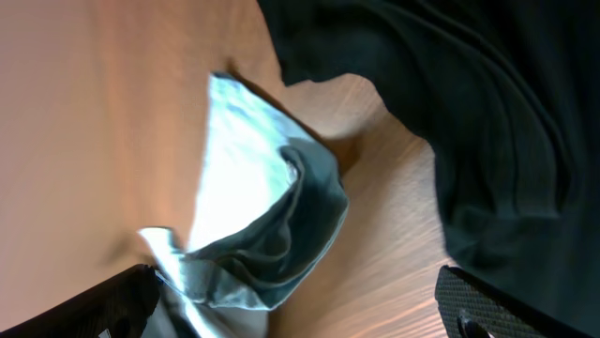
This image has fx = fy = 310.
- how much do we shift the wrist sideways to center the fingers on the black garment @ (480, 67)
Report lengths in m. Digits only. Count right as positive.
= 0.084
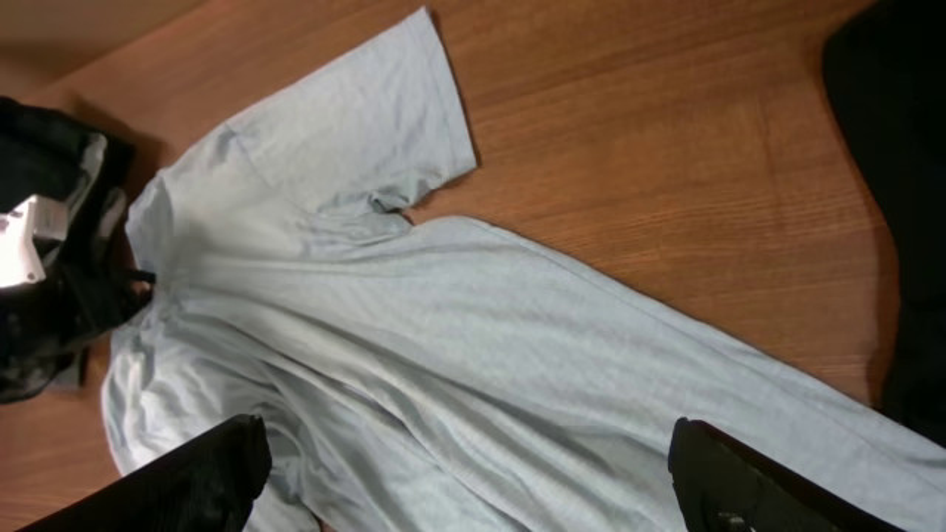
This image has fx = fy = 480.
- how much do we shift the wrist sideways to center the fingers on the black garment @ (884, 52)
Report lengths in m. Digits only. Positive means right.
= 0.251
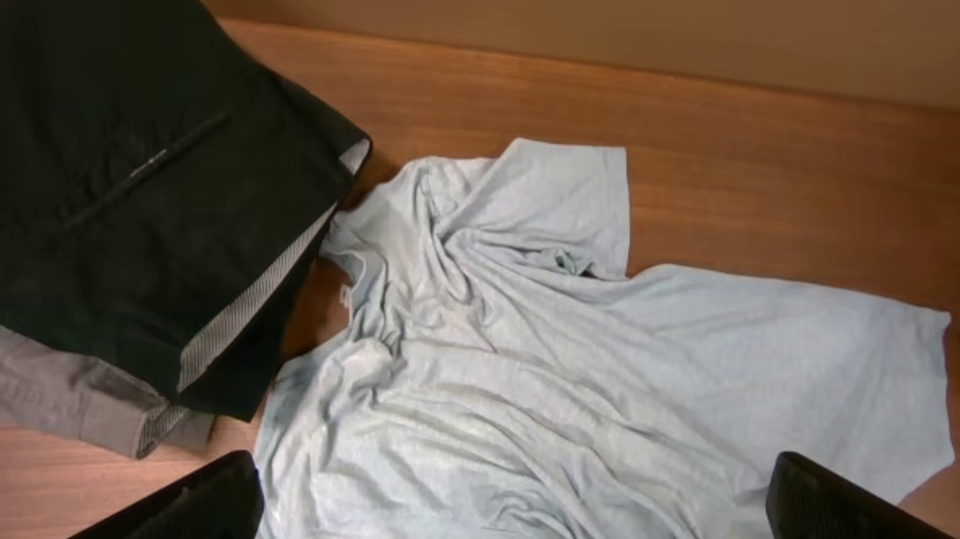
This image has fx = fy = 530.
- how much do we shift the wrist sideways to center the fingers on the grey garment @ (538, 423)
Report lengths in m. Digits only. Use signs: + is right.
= 0.016
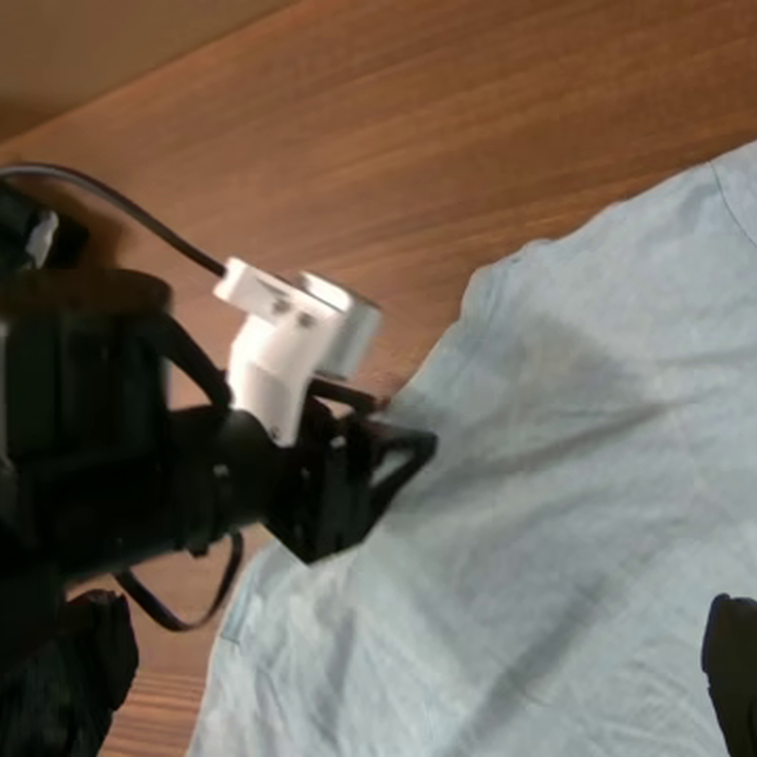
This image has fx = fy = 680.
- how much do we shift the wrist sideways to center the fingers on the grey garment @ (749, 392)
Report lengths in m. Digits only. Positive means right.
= 0.164
